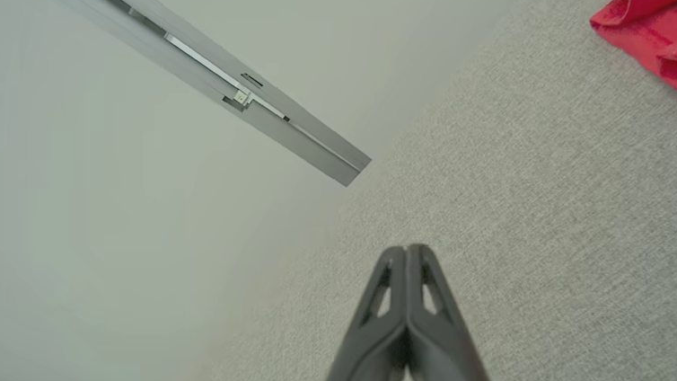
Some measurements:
**I'd like to know which is nearer the camera: pixel (537, 125) or pixel (294, 197).**
Pixel (537, 125).

**How far is pixel (584, 83) from me, looking through this camera?**
0.244 m.

**What depth would a depth sensor at the camera report for pixel (335, 22)?**
0.698 m.

